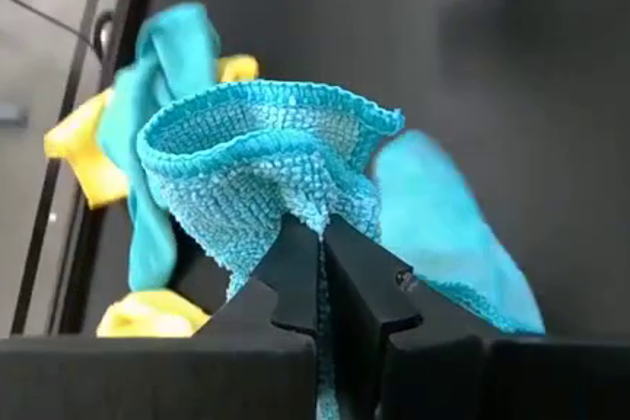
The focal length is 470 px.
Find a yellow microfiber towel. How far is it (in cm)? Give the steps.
Position in the image: (153, 312)
Edge pixels: (105, 314), (203, 312)
Size in the image = √((203 - 105)² + (314 - 312)²) = 98 px
Real size ≈ 7.9 cm
Depth = focal length · real size / size in the image = 470 · 7.9 / 98 = 37.9 cm
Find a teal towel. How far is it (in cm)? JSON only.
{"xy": [172, 70], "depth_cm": 38.4}
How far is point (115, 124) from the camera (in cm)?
38.5
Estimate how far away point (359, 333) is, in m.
0.069
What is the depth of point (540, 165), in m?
0.320
